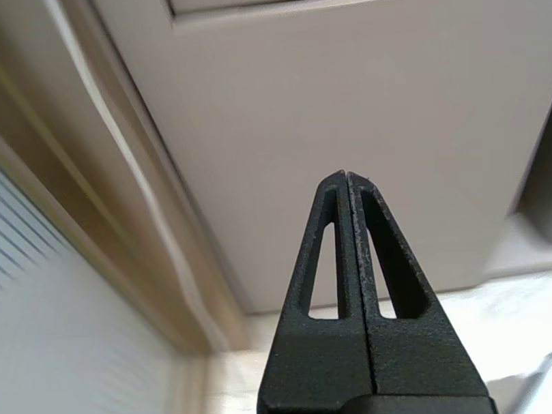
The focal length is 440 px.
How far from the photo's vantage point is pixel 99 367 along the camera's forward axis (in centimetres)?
50.6

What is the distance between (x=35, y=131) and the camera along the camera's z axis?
1.268 feet

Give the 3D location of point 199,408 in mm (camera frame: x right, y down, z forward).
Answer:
(-122, 325, 729)

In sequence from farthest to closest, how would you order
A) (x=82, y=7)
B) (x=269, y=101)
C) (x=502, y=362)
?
(x=502, y=362) → (x=269, y=101) → (x=82, y=7)

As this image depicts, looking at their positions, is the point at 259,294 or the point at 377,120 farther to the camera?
the point at 259,294

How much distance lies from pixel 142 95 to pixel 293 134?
15.2cm

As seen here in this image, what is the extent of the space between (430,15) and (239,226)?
13.93 inches

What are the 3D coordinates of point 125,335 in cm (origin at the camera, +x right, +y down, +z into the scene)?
(-18.5, 15.9, 56.3)

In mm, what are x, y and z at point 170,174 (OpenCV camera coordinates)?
(-118, -36, 510)

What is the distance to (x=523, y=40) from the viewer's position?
38.3 cm

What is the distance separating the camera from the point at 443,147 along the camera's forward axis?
0.484 meters

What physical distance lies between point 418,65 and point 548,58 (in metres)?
0.123

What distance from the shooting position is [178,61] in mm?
400

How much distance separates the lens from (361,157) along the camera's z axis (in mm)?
497

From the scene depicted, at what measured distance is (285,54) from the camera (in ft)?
1.298

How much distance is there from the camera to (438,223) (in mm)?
593

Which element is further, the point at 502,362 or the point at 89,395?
the point at 502,362

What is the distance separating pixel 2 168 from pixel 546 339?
0.779 meters

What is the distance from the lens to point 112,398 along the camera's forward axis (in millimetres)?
529

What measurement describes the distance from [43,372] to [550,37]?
54.9cm

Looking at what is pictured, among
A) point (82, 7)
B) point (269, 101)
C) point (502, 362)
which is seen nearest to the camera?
point (82, 7)

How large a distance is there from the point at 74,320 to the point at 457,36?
456mm

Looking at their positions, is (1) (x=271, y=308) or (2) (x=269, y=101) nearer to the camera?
(2) (x=269, y=101)
